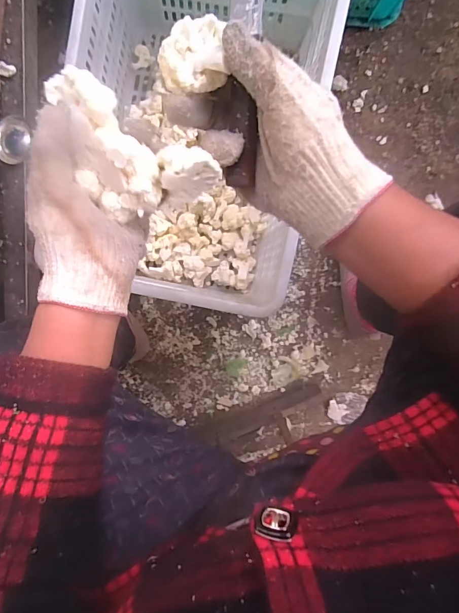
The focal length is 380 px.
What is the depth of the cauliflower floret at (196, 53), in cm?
26.6
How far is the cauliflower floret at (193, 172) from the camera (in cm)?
28.4
